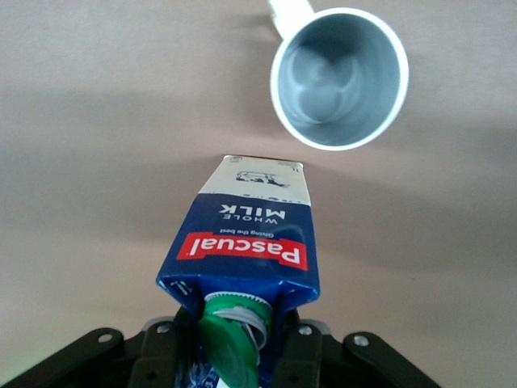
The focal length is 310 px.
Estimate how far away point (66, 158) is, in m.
0.32
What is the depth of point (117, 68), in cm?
28.8
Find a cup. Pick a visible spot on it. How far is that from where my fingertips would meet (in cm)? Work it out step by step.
Where the fingertips would meet: at (241, 315), depth: about 16.4 cm
Cup: at (340, 69), depth: about 26.9 cm
Ahead = object depth - fingertip depth = 26.9 - 16.4 = 10.5 cm
Right of the fingertips: about 7.9 cm
Down from the fingertips: about -17.3 cm
Straight-line distance = sqrt(ahead^2 + right^2 + down^2) = sqrt(10.5^2 + 7.9^2 + (-17.3)^2) = 21.7 cm
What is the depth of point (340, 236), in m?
0.33
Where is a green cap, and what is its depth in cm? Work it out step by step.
Location: (230, 343)
Edge pixels: (200, 333), (262, 345)
Apparent size = sqrt((262 - 200)^2 + (345 - 333)^2) = 63 px
Actual size: about 2.5 cm
Depth = focal length * actual size / apparent size = 310 * 2.5 / 63 = 12.3 cm
